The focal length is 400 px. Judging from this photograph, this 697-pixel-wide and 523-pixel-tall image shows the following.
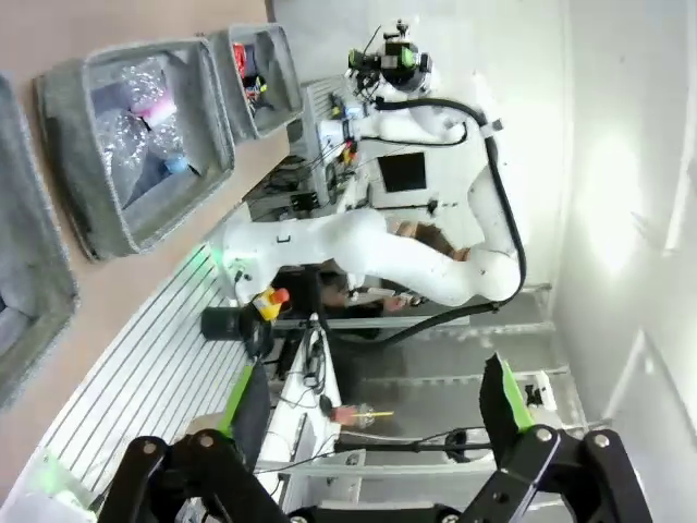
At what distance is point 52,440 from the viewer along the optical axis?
40.0 centimetres

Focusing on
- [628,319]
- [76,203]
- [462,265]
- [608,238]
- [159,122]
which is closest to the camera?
[76,203]

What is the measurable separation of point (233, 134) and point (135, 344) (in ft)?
1.368

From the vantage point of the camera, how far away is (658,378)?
1.891 m

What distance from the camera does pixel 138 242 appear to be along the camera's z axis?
16.09 inches

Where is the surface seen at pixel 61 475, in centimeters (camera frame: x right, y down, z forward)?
(-41.5, 29.6, 39.0)

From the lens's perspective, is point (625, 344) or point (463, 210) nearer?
point (625, 344)

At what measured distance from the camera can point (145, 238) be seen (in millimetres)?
421

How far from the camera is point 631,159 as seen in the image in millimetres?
2201

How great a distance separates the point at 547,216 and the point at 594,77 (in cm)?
151.6

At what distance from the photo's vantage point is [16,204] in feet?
0.791

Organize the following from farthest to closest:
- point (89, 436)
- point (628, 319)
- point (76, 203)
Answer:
point (628, 319)
point (89, 436)
point (76, 203)

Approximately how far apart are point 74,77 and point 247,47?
58.6 cm

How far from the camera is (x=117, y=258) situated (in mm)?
426

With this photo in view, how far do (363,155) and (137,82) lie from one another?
240.2 cm

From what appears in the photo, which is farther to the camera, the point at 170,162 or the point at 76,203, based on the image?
the point at 170,162

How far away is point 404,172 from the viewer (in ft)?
9.722

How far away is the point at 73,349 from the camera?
344 millimetres

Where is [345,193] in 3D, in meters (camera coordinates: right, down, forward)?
(-0.047, -0.428, 2.260)

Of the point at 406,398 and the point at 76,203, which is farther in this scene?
the point at 406,398

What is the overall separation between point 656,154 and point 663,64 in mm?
583

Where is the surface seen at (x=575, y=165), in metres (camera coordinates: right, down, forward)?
(2.053, -0.946, 3.178)

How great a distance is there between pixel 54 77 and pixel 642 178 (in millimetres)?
2895
